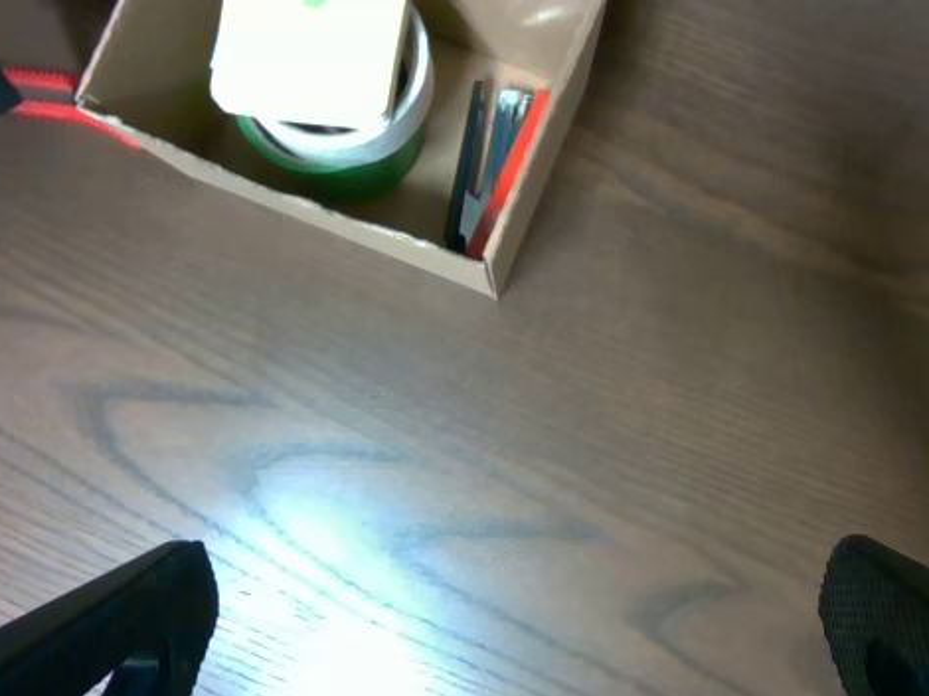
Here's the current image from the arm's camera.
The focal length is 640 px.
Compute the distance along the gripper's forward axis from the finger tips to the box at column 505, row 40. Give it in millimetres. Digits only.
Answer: 315
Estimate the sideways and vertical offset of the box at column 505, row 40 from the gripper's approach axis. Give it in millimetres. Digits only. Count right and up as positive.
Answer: [-7, 82]
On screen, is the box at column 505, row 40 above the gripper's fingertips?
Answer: yes
